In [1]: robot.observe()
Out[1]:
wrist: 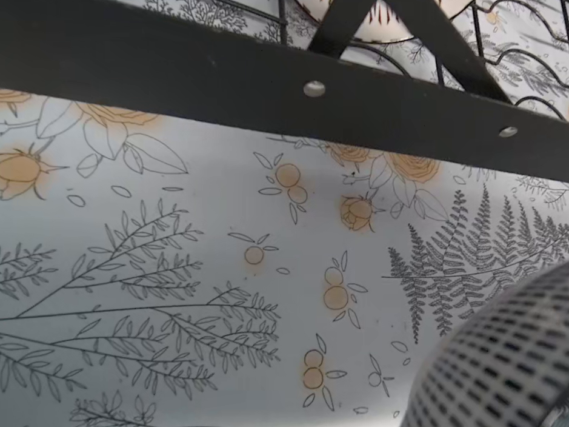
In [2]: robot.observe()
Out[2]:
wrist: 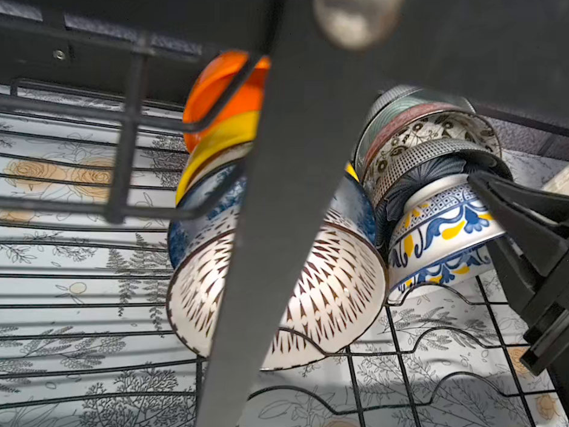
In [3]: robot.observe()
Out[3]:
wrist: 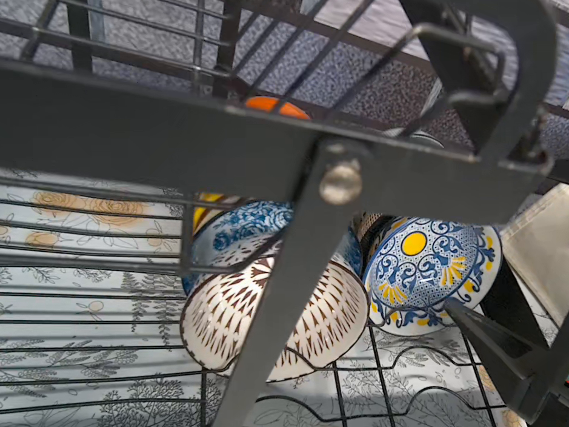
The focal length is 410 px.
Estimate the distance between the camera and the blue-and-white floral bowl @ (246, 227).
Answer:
~237 millimeters
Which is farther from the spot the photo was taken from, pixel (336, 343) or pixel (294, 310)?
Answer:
Pixel (336, 343)
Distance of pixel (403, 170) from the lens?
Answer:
~78 millimeters
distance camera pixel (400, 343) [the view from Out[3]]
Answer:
~334 millimeters
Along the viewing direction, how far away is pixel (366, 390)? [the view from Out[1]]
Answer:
~183 millimeters
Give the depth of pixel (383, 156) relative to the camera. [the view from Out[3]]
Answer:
~75 millimeters
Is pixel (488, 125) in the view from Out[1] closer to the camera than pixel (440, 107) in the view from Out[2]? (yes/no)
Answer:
Yes
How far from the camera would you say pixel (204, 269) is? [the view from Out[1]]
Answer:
~182 millimeters
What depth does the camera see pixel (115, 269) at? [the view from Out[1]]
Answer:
~174 millimeters
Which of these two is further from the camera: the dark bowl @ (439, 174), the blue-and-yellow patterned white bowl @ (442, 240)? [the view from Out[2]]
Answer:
The dark bowl
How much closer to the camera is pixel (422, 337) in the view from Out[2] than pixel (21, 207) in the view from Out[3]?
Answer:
61 millimeters
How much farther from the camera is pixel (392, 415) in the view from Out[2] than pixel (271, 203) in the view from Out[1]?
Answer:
49 millimeters
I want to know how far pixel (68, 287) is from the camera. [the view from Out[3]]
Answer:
~316 millimeters
